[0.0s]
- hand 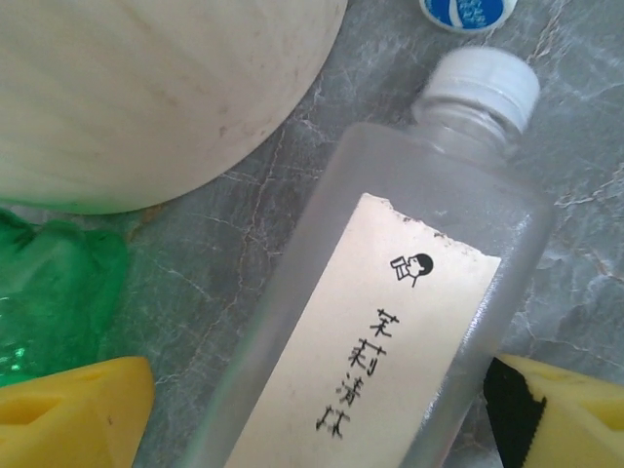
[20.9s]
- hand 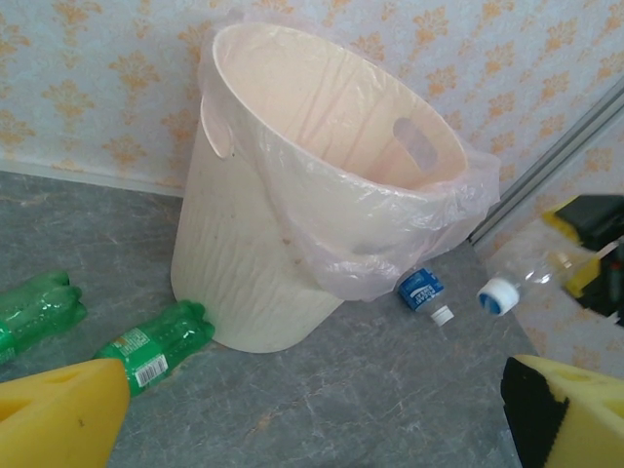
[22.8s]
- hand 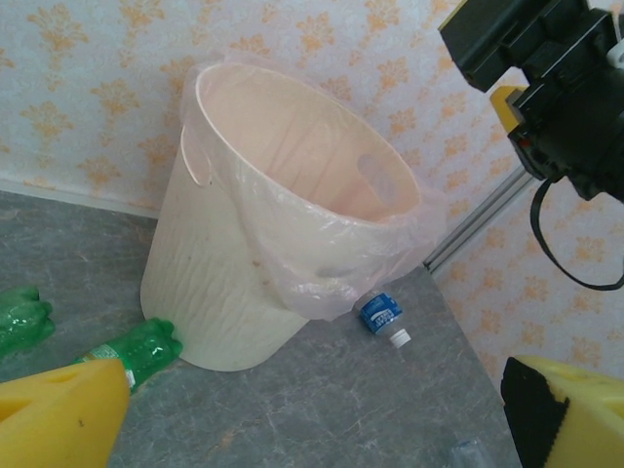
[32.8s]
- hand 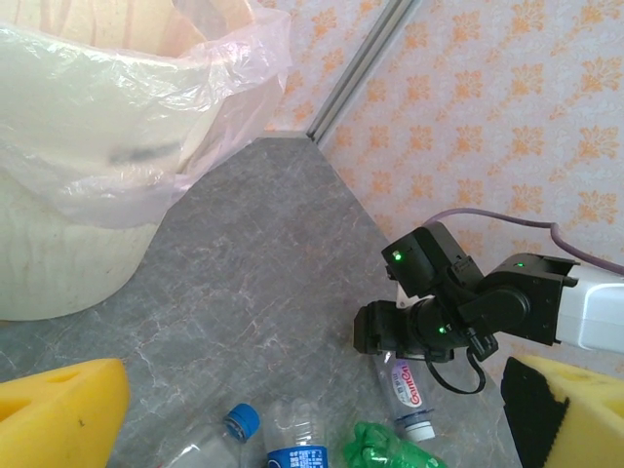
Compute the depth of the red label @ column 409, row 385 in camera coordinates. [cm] Around 47.9 centimetres
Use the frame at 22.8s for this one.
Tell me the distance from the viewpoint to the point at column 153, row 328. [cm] Around 42.9 centimetres
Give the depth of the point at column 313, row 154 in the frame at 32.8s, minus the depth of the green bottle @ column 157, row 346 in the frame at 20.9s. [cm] 44.3 centimetres
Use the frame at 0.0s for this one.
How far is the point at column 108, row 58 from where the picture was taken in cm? Around 7.7 centimetres
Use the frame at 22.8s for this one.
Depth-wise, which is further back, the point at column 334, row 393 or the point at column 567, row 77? The point at column 334, row 393
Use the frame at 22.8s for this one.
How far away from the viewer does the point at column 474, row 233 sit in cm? Around 90.2 centimetres
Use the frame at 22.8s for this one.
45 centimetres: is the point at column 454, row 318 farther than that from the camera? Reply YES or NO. YES
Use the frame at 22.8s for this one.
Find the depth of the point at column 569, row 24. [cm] Around 21.0 centimetres
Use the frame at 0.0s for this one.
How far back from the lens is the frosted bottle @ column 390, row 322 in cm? Around 8.1 centimetres
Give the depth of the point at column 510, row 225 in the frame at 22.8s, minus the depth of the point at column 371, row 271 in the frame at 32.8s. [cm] 18.1 centimetres
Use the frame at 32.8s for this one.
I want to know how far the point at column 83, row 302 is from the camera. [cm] Around 37.1 centimetres
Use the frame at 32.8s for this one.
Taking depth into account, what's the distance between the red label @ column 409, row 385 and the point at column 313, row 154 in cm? Around 50.5 centimetres
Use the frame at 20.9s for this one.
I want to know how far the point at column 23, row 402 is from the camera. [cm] Around 7.2 centimetres
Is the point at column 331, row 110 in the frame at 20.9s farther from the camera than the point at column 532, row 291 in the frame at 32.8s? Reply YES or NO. YES
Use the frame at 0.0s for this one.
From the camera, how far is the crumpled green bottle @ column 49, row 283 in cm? Around 13.3 centimetres
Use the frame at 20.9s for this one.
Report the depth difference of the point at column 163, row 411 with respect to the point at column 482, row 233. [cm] Around -52.4 centimetres
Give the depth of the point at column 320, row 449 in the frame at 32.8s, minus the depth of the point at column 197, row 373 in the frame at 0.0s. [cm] 21.2 centimetres
